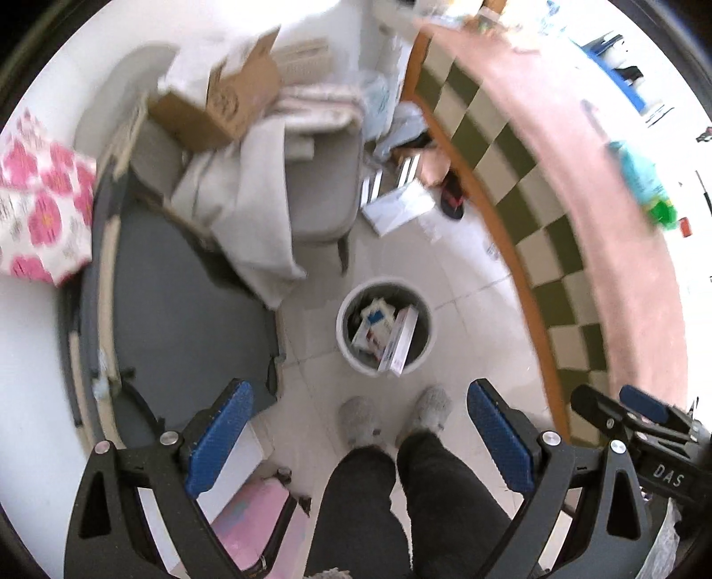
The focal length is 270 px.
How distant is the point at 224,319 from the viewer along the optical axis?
21.21 inches

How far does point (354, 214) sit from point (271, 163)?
0.200 metres

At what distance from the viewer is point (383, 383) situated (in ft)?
2.881

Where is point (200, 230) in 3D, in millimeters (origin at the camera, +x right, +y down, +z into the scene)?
(-298, -136, 440)

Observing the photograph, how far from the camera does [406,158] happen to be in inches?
33.92

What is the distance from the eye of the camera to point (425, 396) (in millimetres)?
850

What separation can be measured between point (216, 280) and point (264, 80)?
41.7 cm

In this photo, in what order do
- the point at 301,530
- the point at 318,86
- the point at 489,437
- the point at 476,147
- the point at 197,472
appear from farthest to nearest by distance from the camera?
1. the point at 301,530
2. the point at 318,86
3. the point at 476,147
4. the point at 489,437
5. the point at 197,472

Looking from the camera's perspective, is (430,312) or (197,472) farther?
(430,312)

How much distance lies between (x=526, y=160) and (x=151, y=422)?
2.009 ft

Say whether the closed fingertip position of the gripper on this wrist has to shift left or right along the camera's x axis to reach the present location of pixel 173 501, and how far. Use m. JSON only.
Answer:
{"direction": "left", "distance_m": 0.045}

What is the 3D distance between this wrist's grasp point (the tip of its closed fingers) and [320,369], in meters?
0.781

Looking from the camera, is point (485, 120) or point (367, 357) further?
point (367, 357)

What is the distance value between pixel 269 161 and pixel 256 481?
0.910 meters

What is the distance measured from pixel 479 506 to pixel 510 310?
0.811 m

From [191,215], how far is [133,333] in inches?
10.63

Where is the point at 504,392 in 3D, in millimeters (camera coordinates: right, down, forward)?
(555, 340, 888)

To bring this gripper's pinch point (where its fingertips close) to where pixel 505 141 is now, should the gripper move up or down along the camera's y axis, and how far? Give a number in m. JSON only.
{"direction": "up", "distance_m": 0.257}

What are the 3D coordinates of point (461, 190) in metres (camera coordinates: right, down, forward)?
(0.422, -0.459, 0.993)

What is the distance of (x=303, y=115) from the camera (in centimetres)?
42.1

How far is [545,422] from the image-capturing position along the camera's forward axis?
0.857 meters

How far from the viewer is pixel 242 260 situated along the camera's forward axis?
525 millimetres

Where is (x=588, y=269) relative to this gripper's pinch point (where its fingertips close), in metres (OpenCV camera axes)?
(0.270, -0.073, 0.101)

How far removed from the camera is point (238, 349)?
1.916ft

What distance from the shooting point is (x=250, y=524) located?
472 mm

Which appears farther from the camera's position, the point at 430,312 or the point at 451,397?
the point at 451,397

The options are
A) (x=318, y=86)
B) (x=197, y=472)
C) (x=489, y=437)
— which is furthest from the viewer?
(x=318, y=86)
